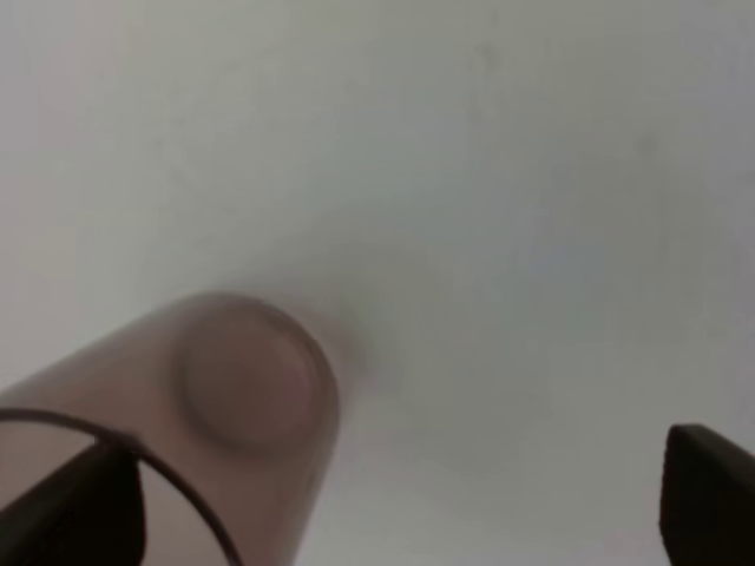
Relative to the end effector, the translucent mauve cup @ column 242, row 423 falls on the left.
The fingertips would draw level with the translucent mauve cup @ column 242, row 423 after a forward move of 7.3 cm.
